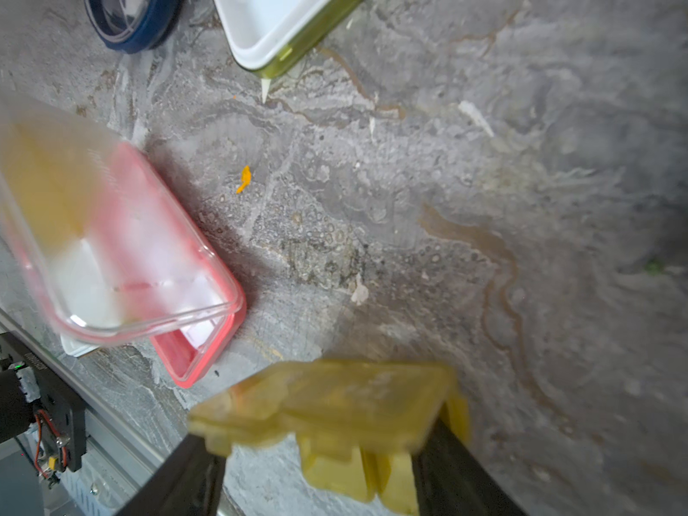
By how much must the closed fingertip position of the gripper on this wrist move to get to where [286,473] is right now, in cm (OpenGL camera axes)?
(-2.2, -5.0, -4.7)

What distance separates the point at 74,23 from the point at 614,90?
0.970 feet

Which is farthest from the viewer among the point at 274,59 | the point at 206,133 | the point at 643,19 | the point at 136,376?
the point at 136,376

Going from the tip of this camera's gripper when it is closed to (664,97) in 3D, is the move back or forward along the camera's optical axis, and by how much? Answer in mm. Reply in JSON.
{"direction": "back", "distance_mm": 21}

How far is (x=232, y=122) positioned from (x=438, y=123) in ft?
0.30

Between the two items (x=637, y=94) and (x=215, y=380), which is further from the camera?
(x=215, y=380)

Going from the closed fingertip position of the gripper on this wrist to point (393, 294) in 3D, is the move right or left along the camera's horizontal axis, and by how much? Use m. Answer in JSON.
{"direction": "right", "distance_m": 0.025}

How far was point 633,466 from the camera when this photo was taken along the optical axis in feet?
0.28

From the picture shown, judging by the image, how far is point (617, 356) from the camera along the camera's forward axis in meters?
0.08

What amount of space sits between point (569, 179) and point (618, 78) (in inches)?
0.94

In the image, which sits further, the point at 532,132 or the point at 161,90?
the point at 161,90

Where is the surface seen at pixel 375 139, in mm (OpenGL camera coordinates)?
(11, 40, -104)

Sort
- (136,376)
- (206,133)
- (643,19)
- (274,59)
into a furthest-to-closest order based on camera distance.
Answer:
(136,376) → (206,133) → (274,59) → (643,19)

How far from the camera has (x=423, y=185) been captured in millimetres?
99

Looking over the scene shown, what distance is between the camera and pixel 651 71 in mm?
75

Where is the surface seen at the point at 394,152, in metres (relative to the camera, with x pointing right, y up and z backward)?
(0.017, 0.035, -0.102)

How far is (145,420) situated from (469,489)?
0.23 m

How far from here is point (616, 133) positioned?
0.08 m

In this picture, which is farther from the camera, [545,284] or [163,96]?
[163,96]

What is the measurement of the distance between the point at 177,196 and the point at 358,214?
11.0cm

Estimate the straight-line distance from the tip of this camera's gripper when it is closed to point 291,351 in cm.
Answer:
4.2

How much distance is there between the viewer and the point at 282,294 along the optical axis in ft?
0.43

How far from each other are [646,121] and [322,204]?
93 millimetres

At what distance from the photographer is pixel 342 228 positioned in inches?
4.48

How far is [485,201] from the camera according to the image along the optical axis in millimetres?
92

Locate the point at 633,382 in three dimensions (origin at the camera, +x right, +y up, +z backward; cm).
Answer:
(7.6, -3.1, -8.3)

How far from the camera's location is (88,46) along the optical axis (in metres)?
0.18
